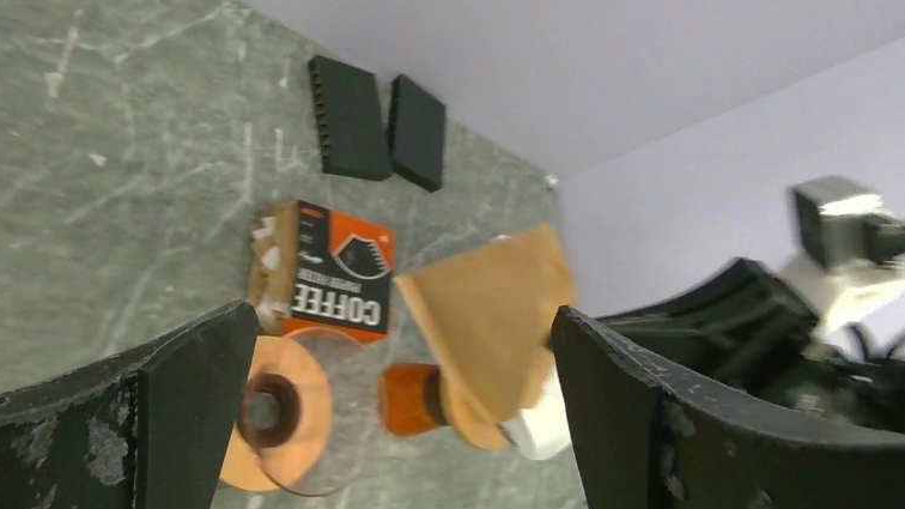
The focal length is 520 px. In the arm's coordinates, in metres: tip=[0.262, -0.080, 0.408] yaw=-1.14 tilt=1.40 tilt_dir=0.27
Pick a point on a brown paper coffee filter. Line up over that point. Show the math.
Brown paper coffee filter: pixel (486, 296)
Going straight down, the gripper lands at: (63, 424)
Offset right in the image ≈ 0.128 m
Offset up in the image ≈ 0.059 m
Image right, in the arm's axes = (cos(yaw), sin(yaw)) = (cos(-1.14), sin(-1.14)) = (0.418, -0.909)
Image up, in the arm's axes = (-sin(yaw), cos(yaw)) = (0.909, 0.418)
Move = offset right × image right + offset up × image up = 0.128 × (0.418, -0.909) + 0.059 × (0.909, 0.418) = (0.107, -0.092) m
Goal = tip + move = (0.262, -0.080) + (0.107, -0.092) = (0.369, -0.172) m
Distance to move = √(0.107² + (-0.092)²) = 0.141 m
Lined up before moving (within 0.02 m)? 0.141 ≥ 0.02, so no
